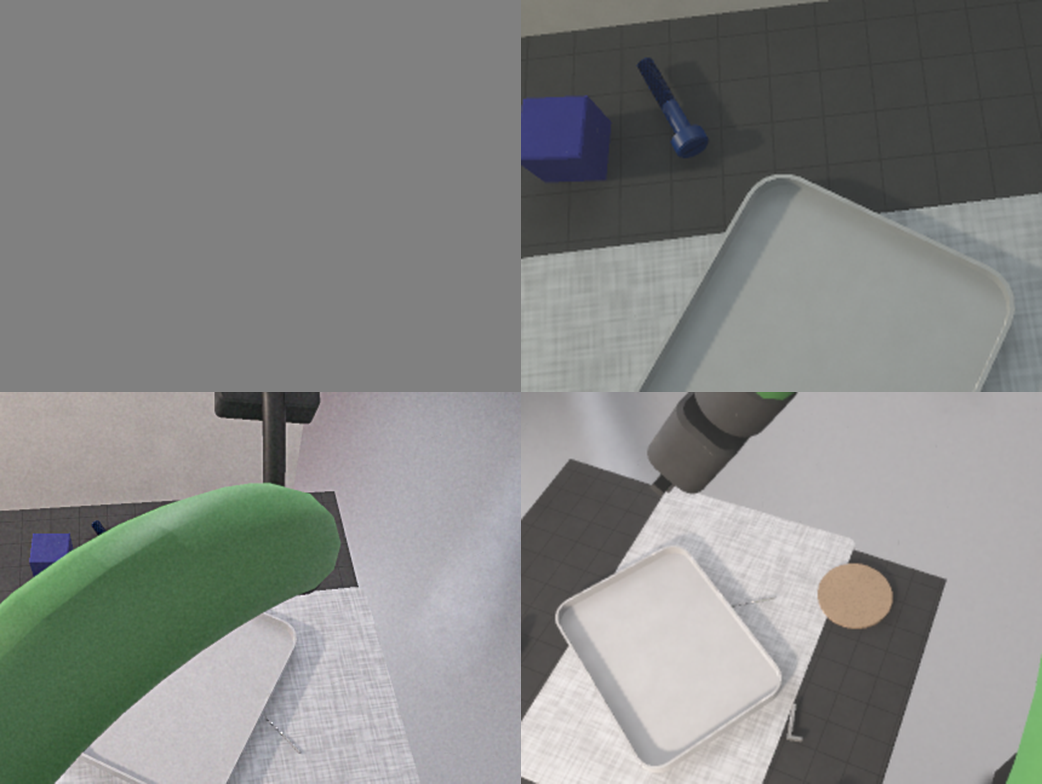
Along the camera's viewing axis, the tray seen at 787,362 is seventeen inches out.
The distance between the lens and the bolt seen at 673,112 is nineteen inches.
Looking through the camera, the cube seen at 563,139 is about eighteen inches away.
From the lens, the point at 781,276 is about seventeen inches away.
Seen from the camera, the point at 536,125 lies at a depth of eighteen inches.
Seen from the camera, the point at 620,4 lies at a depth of thirty-five inches.
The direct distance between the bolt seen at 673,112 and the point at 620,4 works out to nineteen inches.
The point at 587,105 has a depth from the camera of eighteen inches.
